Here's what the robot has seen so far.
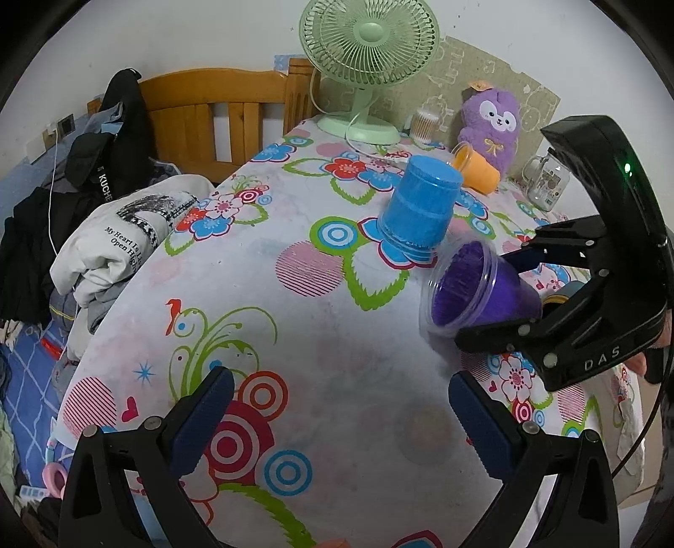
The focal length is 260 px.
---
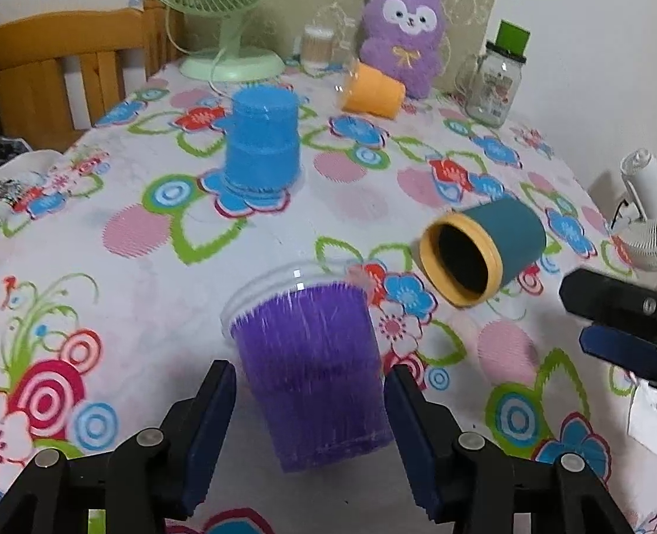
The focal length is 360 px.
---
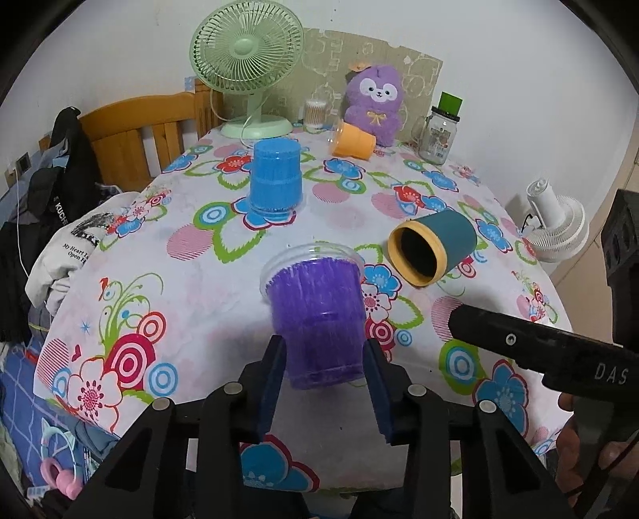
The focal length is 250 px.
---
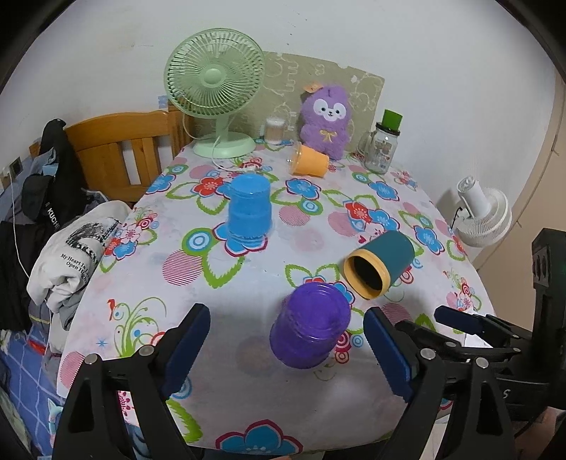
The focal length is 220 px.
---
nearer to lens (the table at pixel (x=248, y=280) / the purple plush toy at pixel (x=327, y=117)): table
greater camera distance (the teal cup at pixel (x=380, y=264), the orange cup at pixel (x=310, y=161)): orange cup
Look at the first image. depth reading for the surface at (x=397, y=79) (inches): 12
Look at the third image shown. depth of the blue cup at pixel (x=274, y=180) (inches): 10
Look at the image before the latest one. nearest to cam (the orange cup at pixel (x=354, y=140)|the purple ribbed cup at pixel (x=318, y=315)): purple ribbed cup
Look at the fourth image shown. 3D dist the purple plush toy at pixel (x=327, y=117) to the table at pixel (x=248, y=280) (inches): 19
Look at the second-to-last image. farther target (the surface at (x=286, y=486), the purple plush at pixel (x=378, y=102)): purple plush at pixel (x=378, y=102)
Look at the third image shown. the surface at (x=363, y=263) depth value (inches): 10
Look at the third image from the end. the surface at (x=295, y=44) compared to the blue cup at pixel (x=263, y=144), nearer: blue cup at pixel (x=263, y=144)
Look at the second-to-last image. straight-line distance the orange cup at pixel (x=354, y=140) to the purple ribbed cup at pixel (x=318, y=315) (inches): 15
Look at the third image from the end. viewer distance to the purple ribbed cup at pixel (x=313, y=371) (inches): 5
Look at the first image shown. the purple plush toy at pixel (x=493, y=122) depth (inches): 15
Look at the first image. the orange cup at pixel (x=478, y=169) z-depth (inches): 13
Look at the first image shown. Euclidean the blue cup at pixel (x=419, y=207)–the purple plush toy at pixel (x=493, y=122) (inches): 16
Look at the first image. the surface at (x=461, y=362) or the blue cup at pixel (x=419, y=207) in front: surface at (x=461, y=362)
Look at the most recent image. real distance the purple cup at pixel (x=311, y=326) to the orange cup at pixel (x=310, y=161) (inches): 15
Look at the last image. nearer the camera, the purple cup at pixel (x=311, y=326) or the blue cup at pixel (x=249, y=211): purple cup
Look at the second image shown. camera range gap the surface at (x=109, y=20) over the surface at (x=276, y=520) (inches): 13
